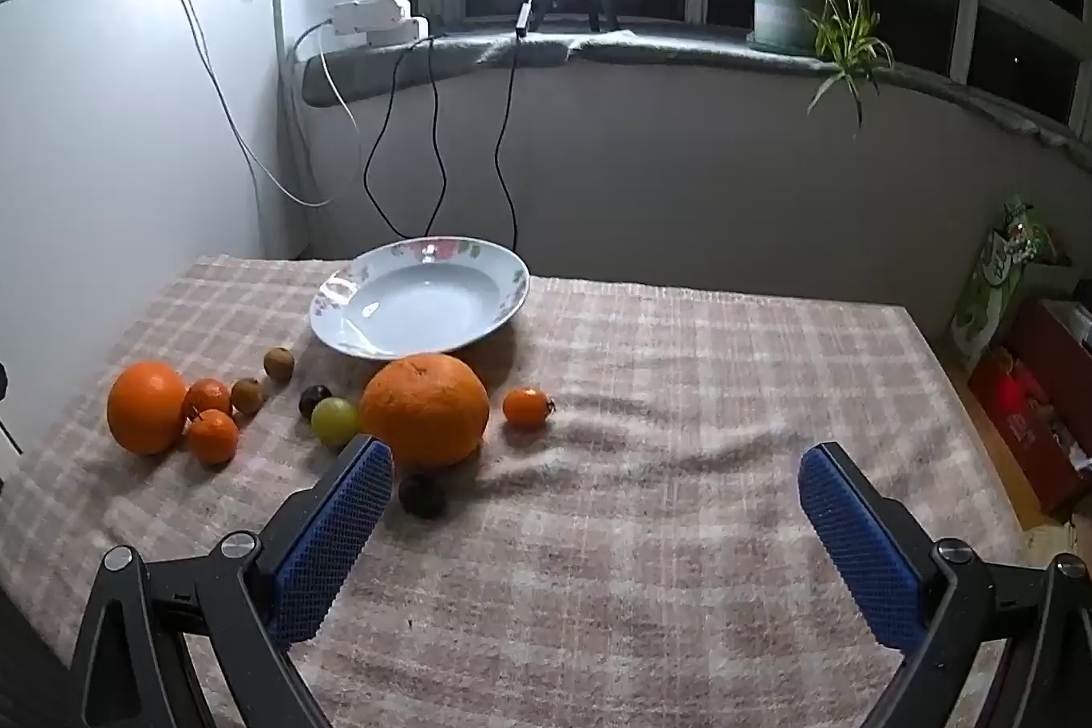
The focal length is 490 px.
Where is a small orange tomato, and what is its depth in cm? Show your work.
Pixel: (529, 405)
Opposite edges: (503, 408), (555, 408)
Apparent size = 555 - 503 = 52 px
Real size ≈ 3.1 cm
Depth = focal length * real size / apparent size = 490 * 3.1 / 52 = 29.2 cm
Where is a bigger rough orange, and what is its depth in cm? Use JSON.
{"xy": [427, 405], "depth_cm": 24.4}
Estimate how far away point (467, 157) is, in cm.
63.8
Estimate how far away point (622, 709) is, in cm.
15.1
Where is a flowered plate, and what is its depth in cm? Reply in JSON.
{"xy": [418, 294], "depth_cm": 39.7}
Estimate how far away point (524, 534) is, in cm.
22.6
